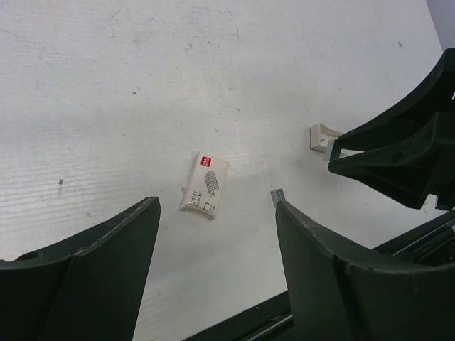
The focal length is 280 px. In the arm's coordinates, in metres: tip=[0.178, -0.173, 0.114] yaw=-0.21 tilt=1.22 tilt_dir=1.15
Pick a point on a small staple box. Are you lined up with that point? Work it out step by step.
Small staple box: pixel (204, 185)
Going straight down, the gripper lands at: (160, 222)
Gap right in the image ~ 0.031 m
Gap up in the image ~ 0.032 m
Image right, in the arm's axes = (cos(yaw), sin(yaw)) = (cos(-0.21), sin(-0.21)) = (0.978, -0.208)
Image up, in the arm's axes = (-sin(yaw), cos(yaw)) = (0.208, 0.978)
Move = gap right * image right + gap up * image up = 0.031 * (0.978, -0.208) + 0.032 * (0.208, 0.978) = (0.037, 0.025) m
Goal = tip + move = (0.178, -0.173) + (0.037, 0.025) = (0.215, -0.148) m
Length of the move = sqrt(0.037**2 + 0.025**2) = 0.045 m
Lined up (within 0.02 m)? 0.045 >= 0.02, so no
